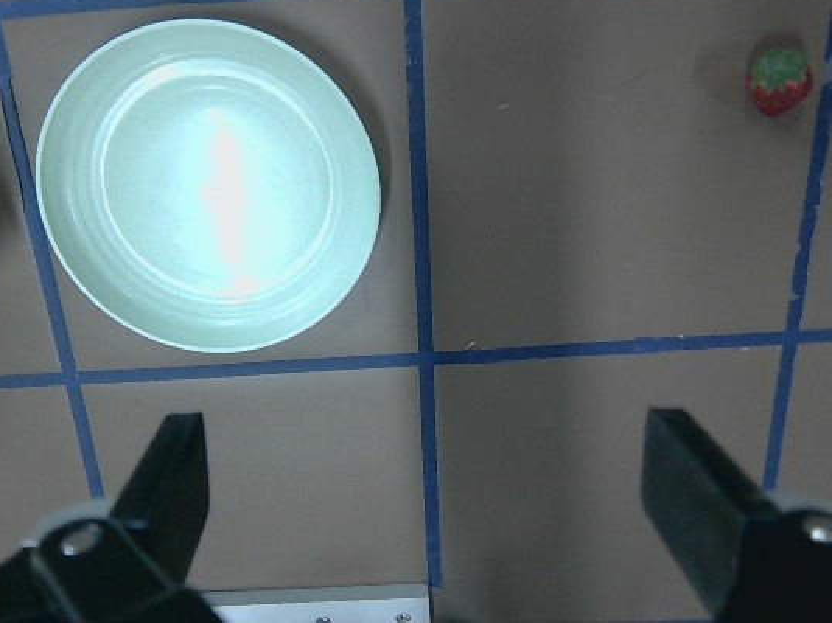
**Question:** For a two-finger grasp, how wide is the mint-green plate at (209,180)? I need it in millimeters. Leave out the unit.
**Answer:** 195

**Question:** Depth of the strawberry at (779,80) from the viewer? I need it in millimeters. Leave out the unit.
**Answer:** 391

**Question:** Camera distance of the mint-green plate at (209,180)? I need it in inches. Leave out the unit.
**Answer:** 17.1

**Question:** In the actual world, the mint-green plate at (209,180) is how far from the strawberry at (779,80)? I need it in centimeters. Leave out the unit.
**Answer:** 32.3

